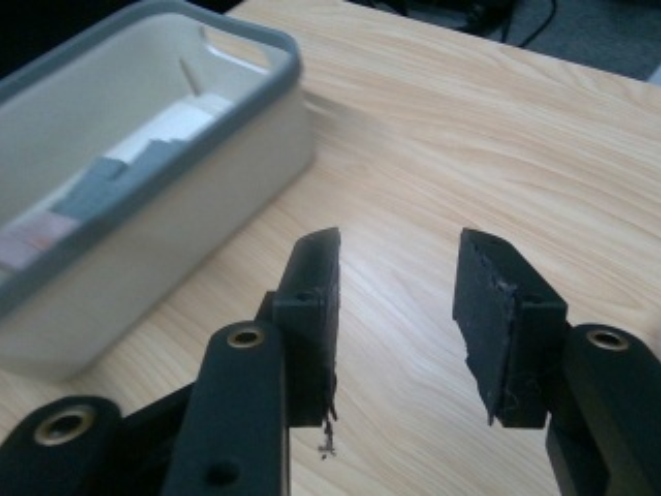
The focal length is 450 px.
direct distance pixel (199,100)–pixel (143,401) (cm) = 28.1
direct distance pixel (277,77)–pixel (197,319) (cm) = 15.8
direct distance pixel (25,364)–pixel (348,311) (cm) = 17.9
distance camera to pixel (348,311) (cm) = 26.9
